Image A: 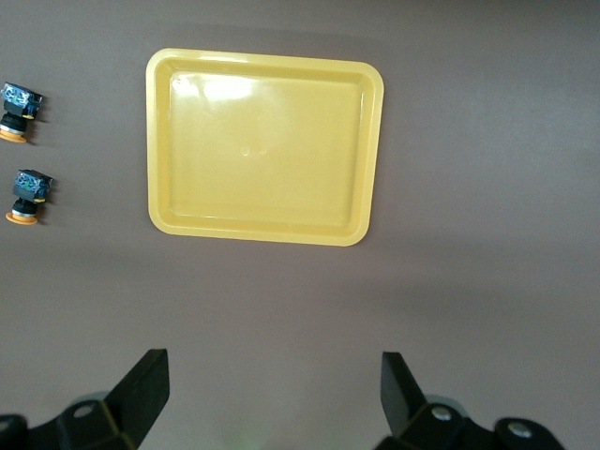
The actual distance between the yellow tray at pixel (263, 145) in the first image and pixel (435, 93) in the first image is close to 267 mm.
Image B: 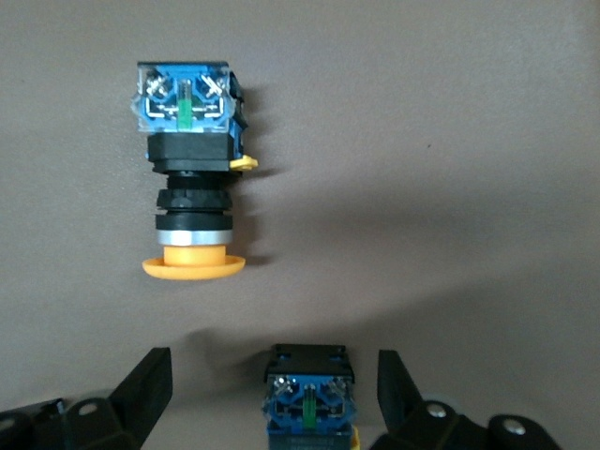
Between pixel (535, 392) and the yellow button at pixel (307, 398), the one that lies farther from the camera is pixel (535, 392).
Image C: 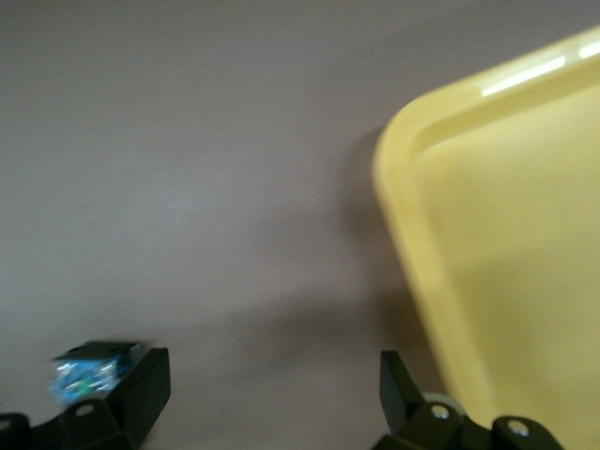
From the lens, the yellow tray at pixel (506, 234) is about 206 mm away.
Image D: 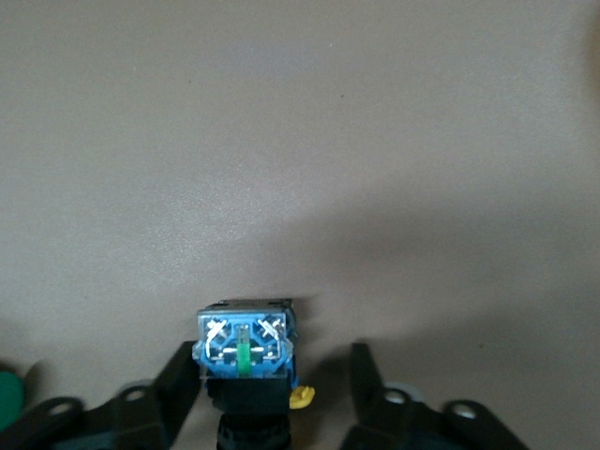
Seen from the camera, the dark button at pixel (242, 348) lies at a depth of 132 mm.
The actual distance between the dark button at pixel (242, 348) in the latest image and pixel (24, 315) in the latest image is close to 114 mm.
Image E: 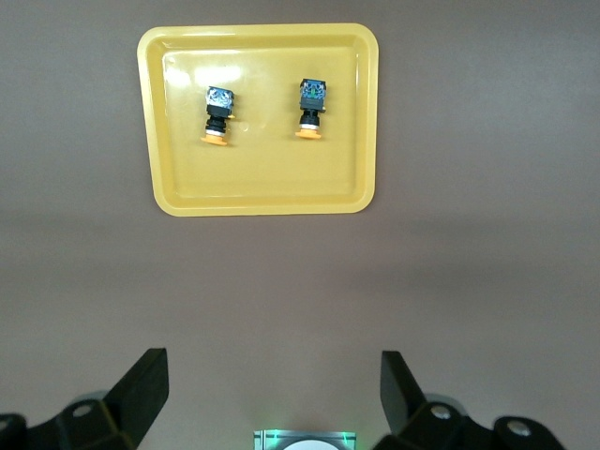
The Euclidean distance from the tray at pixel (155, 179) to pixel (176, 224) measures 83 mm.
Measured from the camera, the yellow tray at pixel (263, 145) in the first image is 554 mm away.
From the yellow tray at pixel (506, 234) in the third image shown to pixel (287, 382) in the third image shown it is 156 mm.
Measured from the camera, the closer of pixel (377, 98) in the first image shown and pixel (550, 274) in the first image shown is pixel (377, 98) in the first image shown.
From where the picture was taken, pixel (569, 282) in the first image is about 595 mm away.
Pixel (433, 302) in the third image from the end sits 183 mm from the camera.
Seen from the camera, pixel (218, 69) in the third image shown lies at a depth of 212 mm.
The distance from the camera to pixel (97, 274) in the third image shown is 224 mm.
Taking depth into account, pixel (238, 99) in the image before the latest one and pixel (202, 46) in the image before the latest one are 31 mm apart.
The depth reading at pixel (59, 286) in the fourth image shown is 168 mm.
